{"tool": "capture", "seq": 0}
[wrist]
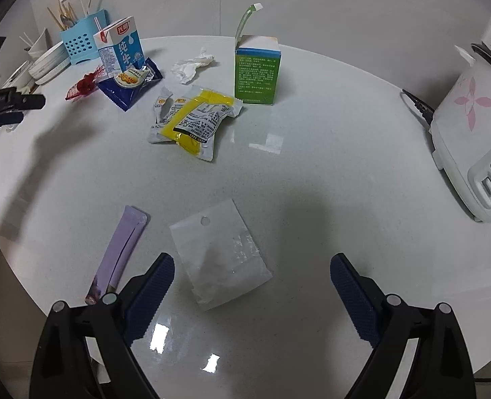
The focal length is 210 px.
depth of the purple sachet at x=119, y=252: 15.1 cm
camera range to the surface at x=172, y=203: 17.8 cm
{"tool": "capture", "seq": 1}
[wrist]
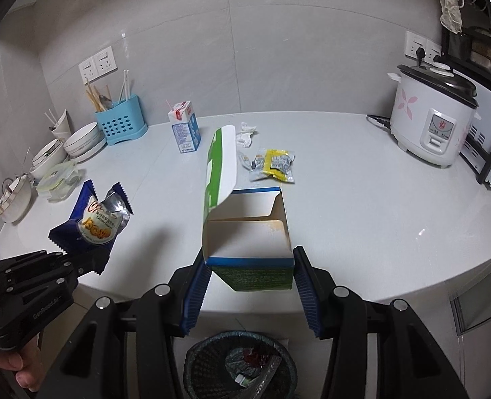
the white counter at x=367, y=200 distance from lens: 31.6 cm
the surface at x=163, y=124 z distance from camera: 63.3 cm
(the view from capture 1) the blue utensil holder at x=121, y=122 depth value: 54.7 cm
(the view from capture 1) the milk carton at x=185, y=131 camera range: 43.8 cm
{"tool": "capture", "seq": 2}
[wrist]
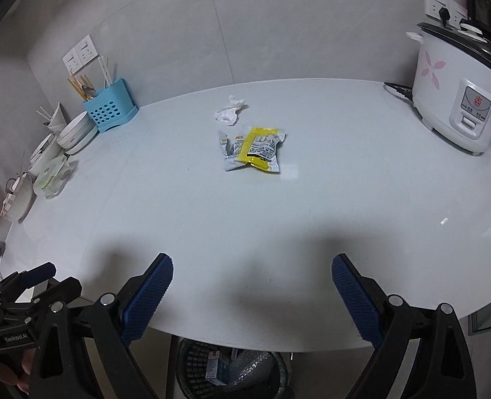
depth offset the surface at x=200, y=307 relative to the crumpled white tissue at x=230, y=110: -18.8 cm
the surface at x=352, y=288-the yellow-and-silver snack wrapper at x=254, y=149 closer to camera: the surface at x=352, y=288
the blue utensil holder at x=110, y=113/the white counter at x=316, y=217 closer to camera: the white counter
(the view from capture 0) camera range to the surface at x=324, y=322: 13.7 cm
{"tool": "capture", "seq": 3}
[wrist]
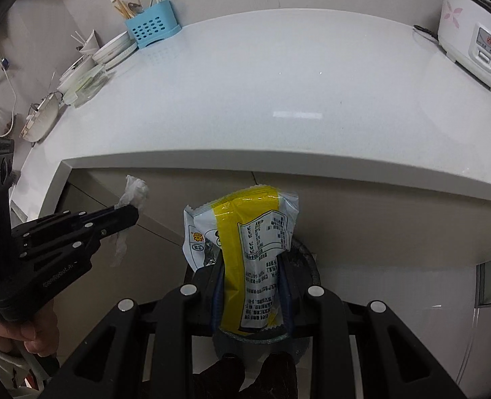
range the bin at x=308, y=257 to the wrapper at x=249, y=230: 36.9 cm
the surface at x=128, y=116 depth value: 28.3 cm
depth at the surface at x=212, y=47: 33.0 cm
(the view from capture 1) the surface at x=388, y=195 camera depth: 31.7 cm
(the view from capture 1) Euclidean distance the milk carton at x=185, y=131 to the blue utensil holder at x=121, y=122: 29.8 cm
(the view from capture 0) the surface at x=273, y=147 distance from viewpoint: 20.9 cm
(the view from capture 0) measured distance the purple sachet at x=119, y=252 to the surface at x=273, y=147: 17.9 cm
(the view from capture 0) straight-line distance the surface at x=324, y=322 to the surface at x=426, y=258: 14.3 cm
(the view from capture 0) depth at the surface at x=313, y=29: 27.9 cm
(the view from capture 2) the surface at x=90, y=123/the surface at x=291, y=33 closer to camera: the surface at x=291, y=33
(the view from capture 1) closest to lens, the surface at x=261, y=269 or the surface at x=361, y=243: the surface at x=261, y=269
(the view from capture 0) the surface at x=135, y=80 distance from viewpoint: 22.2 cm
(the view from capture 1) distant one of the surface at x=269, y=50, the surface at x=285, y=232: the surface at x=269, y=50
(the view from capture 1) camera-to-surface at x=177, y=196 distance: 37.1 cm
